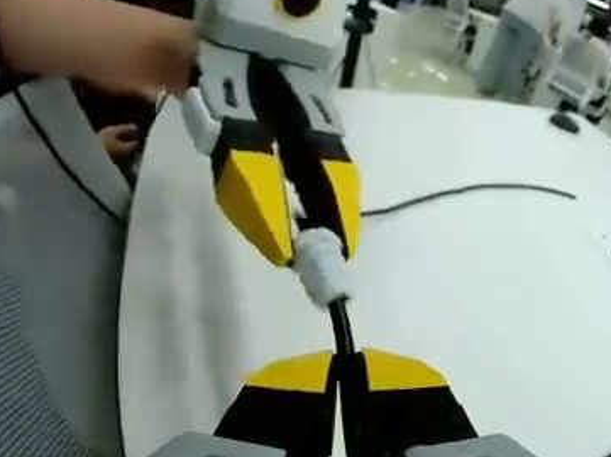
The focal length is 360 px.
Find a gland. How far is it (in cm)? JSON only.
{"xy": [320, 264], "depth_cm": 12.9}
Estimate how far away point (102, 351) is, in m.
0.212
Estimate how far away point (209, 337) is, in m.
0.239
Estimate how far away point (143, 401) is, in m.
0.184
